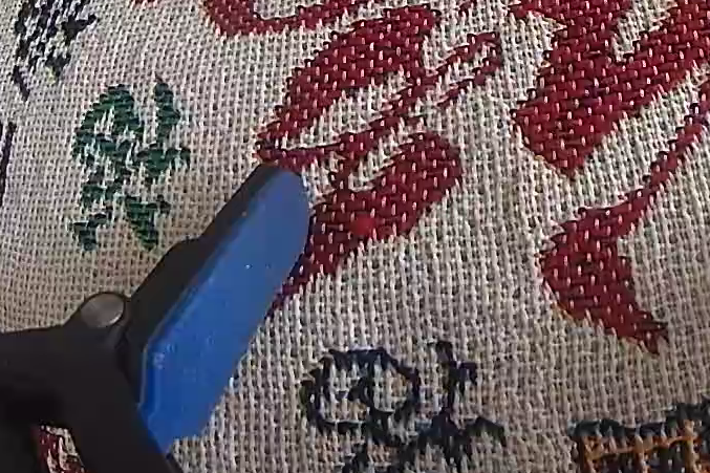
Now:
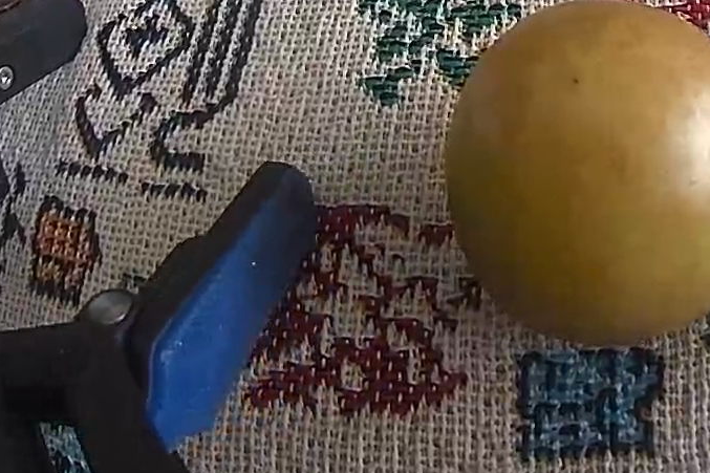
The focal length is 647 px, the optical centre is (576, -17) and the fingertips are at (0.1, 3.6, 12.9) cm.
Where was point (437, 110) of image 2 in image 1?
[123, 257]
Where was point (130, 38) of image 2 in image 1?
out of view
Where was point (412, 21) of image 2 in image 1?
[108, 166]
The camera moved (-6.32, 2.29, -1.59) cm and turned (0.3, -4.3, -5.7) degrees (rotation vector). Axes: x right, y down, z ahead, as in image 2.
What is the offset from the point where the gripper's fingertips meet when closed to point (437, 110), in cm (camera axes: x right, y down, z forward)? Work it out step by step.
Same point in image 1: (123, 257)
Lens distortion: too large to triangulate
Estimated depth ≈ 12.2 cm
Right of the camera = (x − centre x) × depth ÷ focal length = (437 − 576) × 12.2 ÷ 647 = -2.6 cm
Down from the camera = (y − centre y) × depth ÷ focal length = (110 − (-17)) × 12.2 ÷ 647 = 2.4 cm
From the fingertips = (right, down, depth) − fingertips = (-2.6, 2.4, 12.2) − (0.1, 3.6, 12.9) = (-2.7, -1.2, -0.7) cm
Between the fingers? maybe
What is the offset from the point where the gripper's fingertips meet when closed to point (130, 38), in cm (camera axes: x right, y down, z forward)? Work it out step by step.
Same point in image 1: out of view, so can't triangulate
Estimated depth ≈ 13.1 cm
Right of the camera ≈ -10.9 cm
Down from the camera ≈ 1.3 cm
From the fingertips = (right, down, depth) − fingertips = (-10.9, 1.3, 13.1) − (0.1, 3.6, 12.9) = (-11.0, -2.3, 0.2) cm
Between the fingers? no
